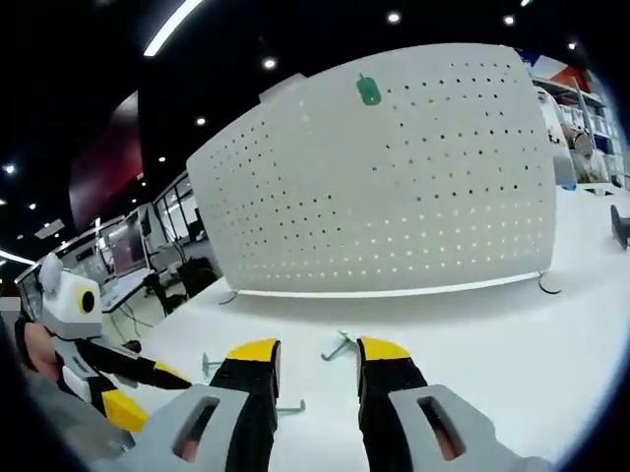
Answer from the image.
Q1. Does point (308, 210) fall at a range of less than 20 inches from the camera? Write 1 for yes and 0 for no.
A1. 1

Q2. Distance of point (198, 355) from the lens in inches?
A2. around 11.3 inches

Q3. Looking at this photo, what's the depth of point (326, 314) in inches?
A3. around 13.2 inches

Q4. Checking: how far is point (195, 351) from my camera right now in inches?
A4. around 11.7 inches

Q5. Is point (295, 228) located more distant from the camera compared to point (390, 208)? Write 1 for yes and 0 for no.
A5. 1

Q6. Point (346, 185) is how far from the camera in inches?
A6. around 11.4 inches

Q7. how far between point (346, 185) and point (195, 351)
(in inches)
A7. around 15.4 inches

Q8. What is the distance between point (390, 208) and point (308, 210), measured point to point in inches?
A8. around 5.1 inches

